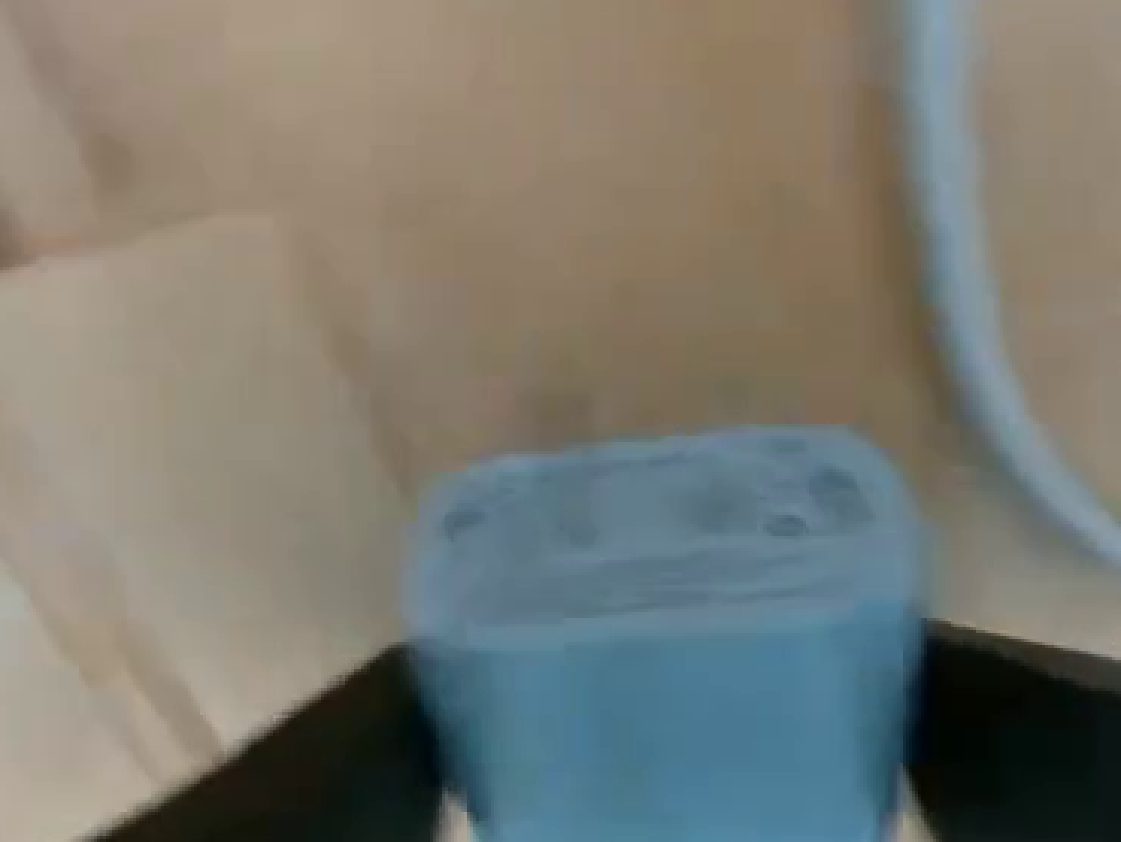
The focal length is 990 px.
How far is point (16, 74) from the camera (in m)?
0.079
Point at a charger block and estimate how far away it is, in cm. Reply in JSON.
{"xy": [668, 667], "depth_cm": 8.2}
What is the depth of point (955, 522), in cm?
10.1
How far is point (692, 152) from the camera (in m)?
0.082
